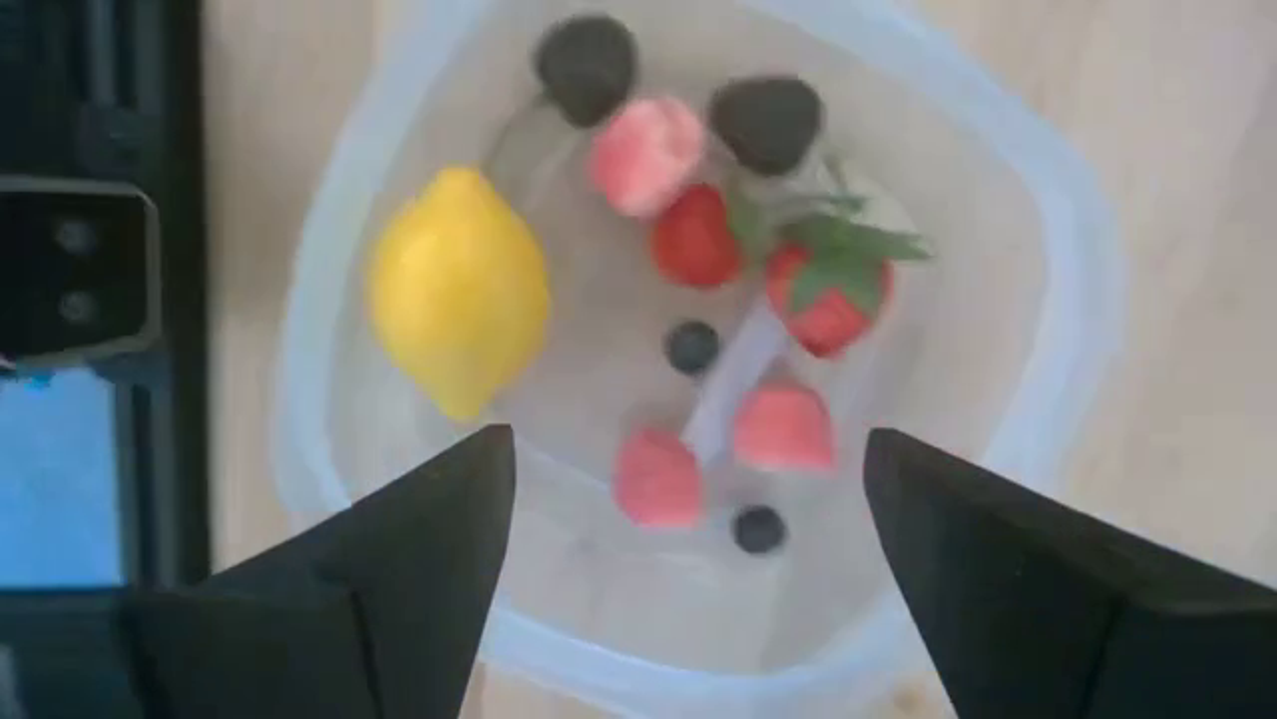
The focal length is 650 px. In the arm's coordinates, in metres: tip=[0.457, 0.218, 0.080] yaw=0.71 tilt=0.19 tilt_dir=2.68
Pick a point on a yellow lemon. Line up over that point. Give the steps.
Yellow lemon: pixel (459, 290)
Spot straight below the gripper: (692, 374)
Error right in the picture ≈ -0.054 m
Error up in the picture ≈ 0.026 m
Picture right, in the arm's axes = (cos(yaw), sin(yaw)) = (cos(0.71), sin(0.71)) = (0.758, 0.652)
Picture up, in the arm's axes = (-sin(yaw), cos(yaw)) = (-0.652, 0.758)
Move = error right * picture right + error up * picture up = -0.054 * (0.758, 0.652) + 0.026 * (-0.652, 0.758) = (-0.058, -0.016) m
Goal = tip + move = (0.457, 0.218) + (-0.058, -0.016) = (0.399, 0.202) m
Length of the move = sqrt((-0.058)^2 + (-0.016)^2) = 0.060 m
Lined up before moving (within 0.02 m)? 0.060 >= 0.02, so no
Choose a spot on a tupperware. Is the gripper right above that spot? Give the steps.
Tupperware: pixel (1038, 260)
Spot straight below the gripper: (692, 374)
Error right in the picture ≈ 0.097 m
Error up in the picture ≈ 0.031 m
Picture right, in the arm's axes = (cos(yaw), sin(yaw)) = (cos(0.71), sin(0.71)) = (0.758, 0.652)
Picture up, in the arm's axes = (-sin(yaw), cos(yaw)) = (-0.652, 0.758)
Move = error right * picture right + error up * picture up = 0.097 * (0.758, 0.652) + 0.031 * (-0.652, 0.758) = (0.053, 0.087) m
Goal = tip + move = (0.457, 0.218) + (0.053, 0.087) = (0.510, 0.305) m
Length of the move = sqrt(0.053^2 + 0.087^2) = 0.102 m
Lined up (within 0.02 m)? 0.102 >= 0.02, so no
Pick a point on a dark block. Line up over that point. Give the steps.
Dark block: pixel (82, 260)
Spot straight below the gripper: (692, 374)
Error right in the picture ≈ -0.155 m
Error up in the picture ≈ 0.033 m
Picture right, in the arm's axes = (cos(yaw), sin(yaw)) = (cos(0.71), sin(0.71)) = (0.758, 0.652)
Picture up, in the arm's axes = (-sin(yaw), cos(yaw)) = (-0.652, 0.758)
Move = error right * picture right + error up * picture up = -0.155 * (0.758, 0.652) + 0.033 * (-0.652, 0.758) = (-0.139, -0.076) m
Goal = tip + move = (0.457, 0.218) + (-0.139, -0.076) = (0.318, 0.142) m
Length of the move = sqrt((-0.139)^2 + (-0.076)^2) = 0.158 m
Lined up before moving (within 0.02 m)? 0.158 >= 0.02, so no
